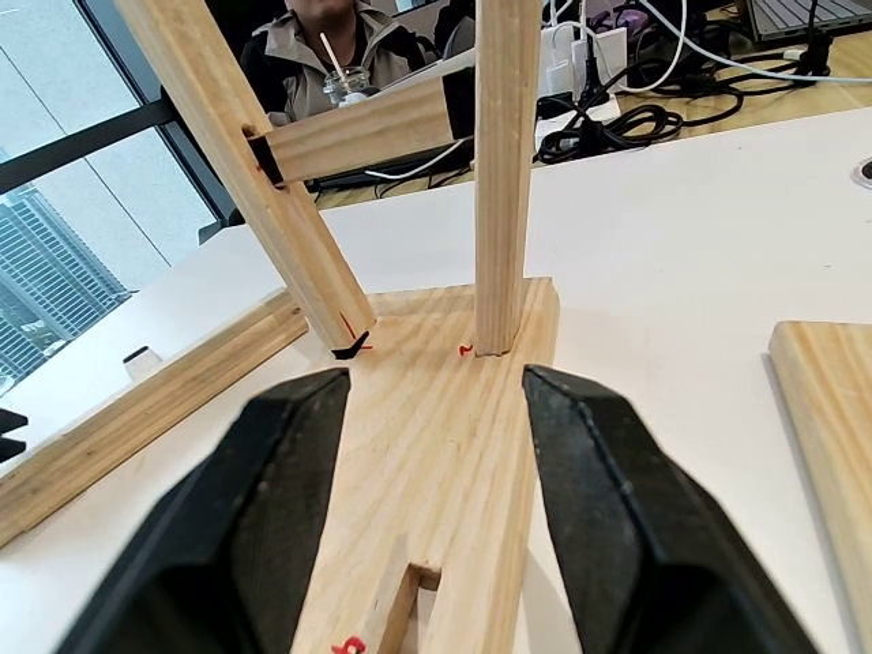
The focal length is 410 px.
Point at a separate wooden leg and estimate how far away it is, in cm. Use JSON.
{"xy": [507, 40], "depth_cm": 13.7}
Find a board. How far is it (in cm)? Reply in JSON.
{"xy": [822, 360], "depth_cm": 15.4}
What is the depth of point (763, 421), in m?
0.165
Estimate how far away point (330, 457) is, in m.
0.089
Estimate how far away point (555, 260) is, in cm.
29.6
